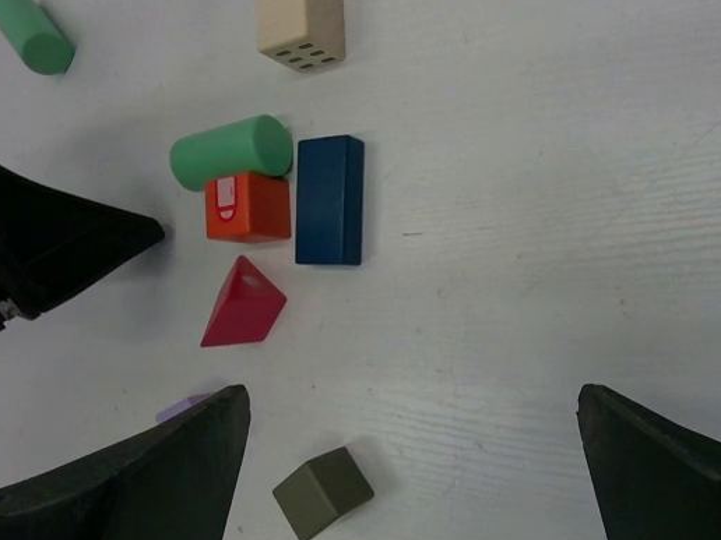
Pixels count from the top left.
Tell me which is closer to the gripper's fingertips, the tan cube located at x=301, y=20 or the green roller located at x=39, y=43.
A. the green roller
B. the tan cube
B
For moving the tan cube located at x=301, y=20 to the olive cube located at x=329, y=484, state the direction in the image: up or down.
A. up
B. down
B
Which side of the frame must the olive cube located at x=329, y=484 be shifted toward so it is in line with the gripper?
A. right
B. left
A
